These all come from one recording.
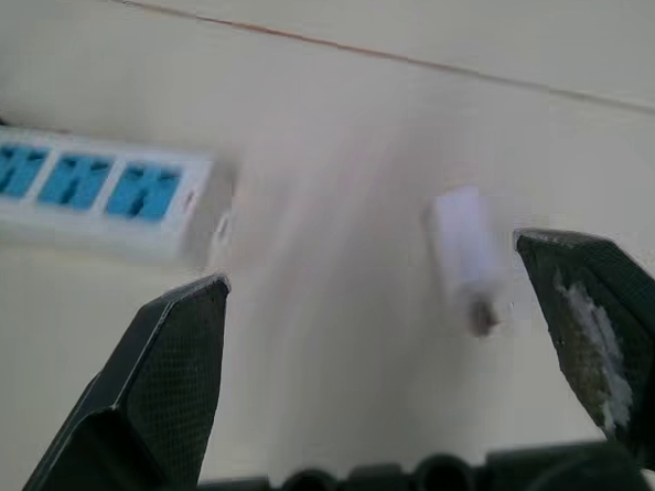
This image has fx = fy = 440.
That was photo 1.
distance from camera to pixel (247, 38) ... 274 mm
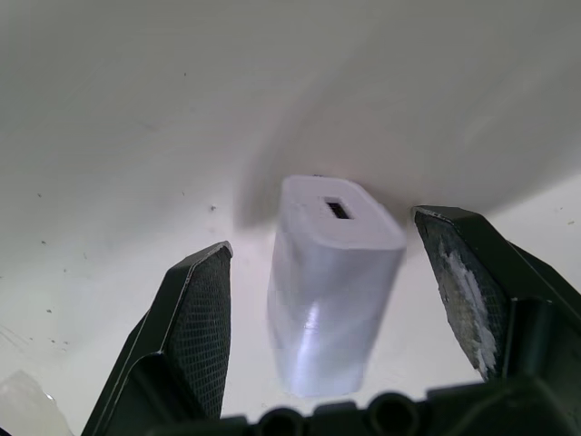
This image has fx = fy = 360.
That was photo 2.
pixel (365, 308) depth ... 80 mm
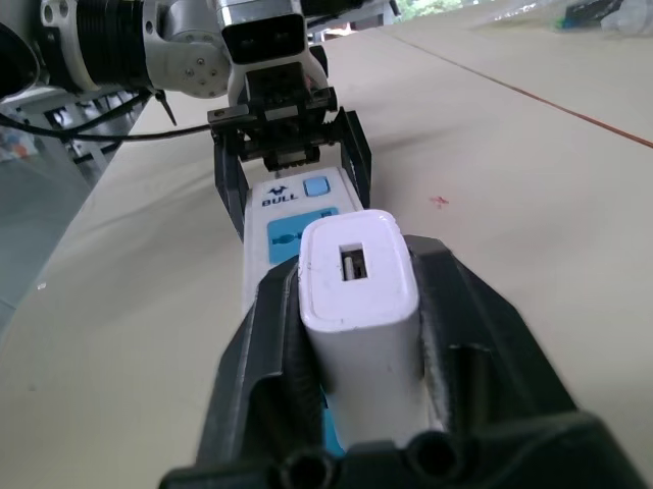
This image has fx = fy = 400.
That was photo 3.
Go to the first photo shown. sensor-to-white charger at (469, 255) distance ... 195 mm
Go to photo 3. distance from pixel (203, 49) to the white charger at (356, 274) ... 233 mm
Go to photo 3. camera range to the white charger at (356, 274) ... 81 mm
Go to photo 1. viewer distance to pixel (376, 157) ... 227 mm
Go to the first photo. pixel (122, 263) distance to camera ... 201 mm
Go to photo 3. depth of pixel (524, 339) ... 62 mm
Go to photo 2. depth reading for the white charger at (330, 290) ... 78 mm
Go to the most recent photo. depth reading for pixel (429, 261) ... 79 mm
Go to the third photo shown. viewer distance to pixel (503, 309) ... 65 mm
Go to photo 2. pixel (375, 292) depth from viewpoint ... 78 mm
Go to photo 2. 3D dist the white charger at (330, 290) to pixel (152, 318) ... 37 mm
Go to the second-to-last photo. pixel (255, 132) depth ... 101 mm
